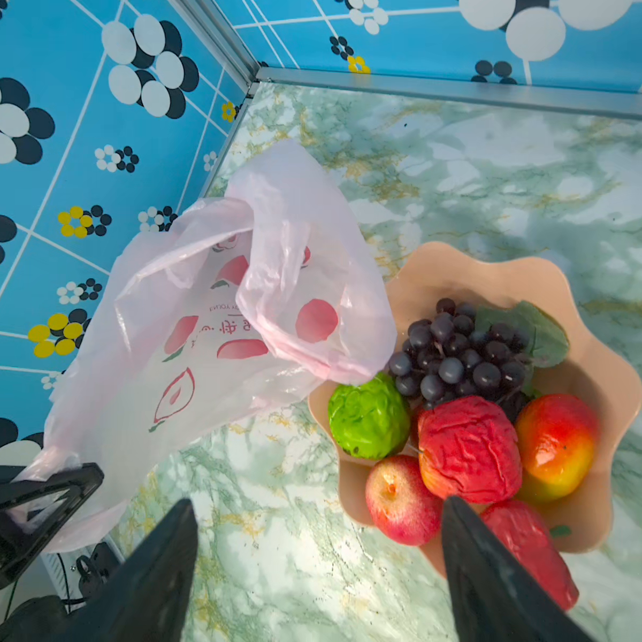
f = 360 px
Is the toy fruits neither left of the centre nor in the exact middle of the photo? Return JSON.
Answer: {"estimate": "yes"}
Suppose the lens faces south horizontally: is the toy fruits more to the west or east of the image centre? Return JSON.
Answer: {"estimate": "west"}
